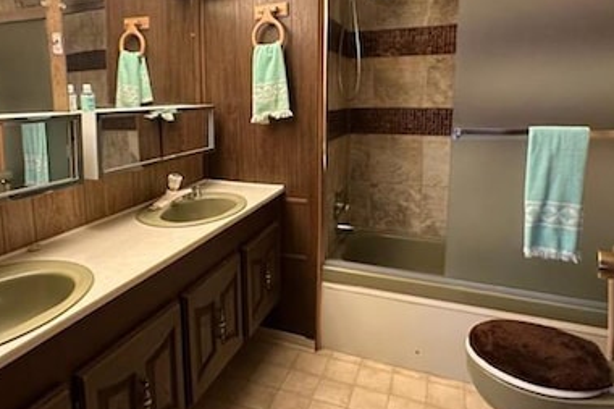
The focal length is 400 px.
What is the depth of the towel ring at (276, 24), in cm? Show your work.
Edges: (272, 10), (254, 48)
Real span ~ 21.3 cm
Span in the image = sqrt((272 - 254)**2 + (48 - 10)**2) = 42 px
Distance from the camera = focal length * real span / span in the image = 400 * 21.3 / 42 = 202.9 cm
